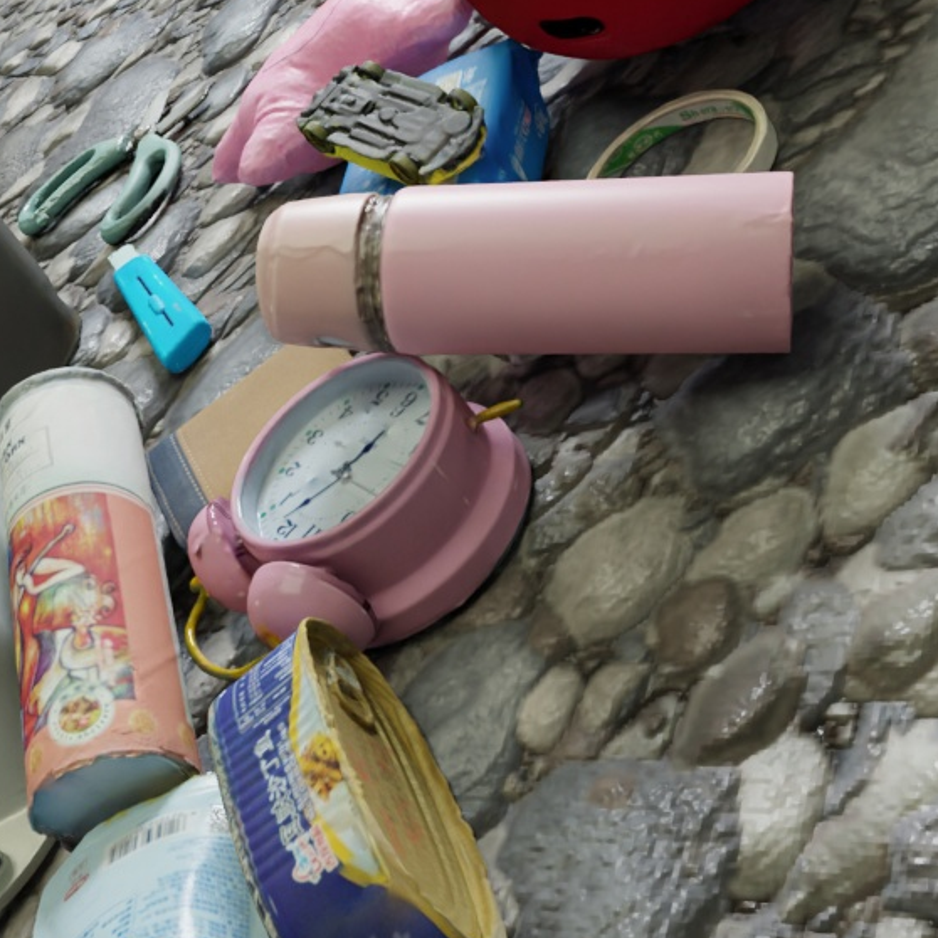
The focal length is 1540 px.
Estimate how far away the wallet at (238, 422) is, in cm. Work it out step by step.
Opposite edges: (338, 348), (173, 534)
Actual size across the view ~ 11.6 cm
Size in pixels = sqrt((338 - 173)**2 + (534 - 348)**2) = 249 px
Distance = focal length * actual size / size in pixels = 1540 * 11.6 / 249 = 71.7 cm
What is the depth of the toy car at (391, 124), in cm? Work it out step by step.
Opposite edges: (310, 103), (481, 152)
Actual size across the view ~ 8.2 cm
Size in pixels = sqrt((481 - 310)**2 + (152 - 103)**2) = 178 px
Distance = focal length * actual size / size in pixels = 1540 * 8.2 / 178 = 70.9 cm
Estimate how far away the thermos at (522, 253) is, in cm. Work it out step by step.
Opposite edges: (254, 280), (792, 256)
Actual size across the view ~ 20.7 cm
Size in pixels = sqrt((792 - 254)**2 + (280 - 256)**2) = 539 px
Distance = focal length * actual size / size in pixels = 1540 * 20.7 / 539 = 59.1 cm
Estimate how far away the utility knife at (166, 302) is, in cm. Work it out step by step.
Opposite edges: (118, 248), (197, 360)
Actual size across the view ~ 8.1 cm
Size in pixels = sqrt((197 - 118)**2 + (360 - 248)**2) = 137 px
Distance = focal length * actual size / size in pixels = 1540 * 8.1 / 137 = 91.1 cm
